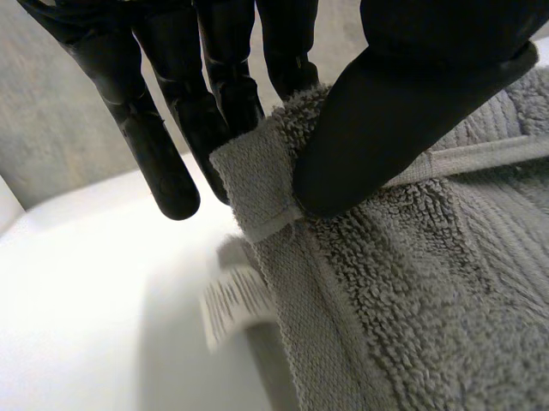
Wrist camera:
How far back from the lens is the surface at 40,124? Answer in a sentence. The surface at 40,124 sits about 48.9 cm away.
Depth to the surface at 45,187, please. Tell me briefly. Looks like 52.3 cm.
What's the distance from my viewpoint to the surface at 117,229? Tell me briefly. About 35.6 cm.
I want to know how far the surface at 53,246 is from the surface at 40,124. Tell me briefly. 23.3 cm or so.
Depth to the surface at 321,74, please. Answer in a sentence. It's roughly 57.0 cm from the lens.
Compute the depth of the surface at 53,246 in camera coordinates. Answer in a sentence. It's roughly 36.0 cm from the lens.
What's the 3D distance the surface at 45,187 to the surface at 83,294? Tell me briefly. About 34.8 cm apart.
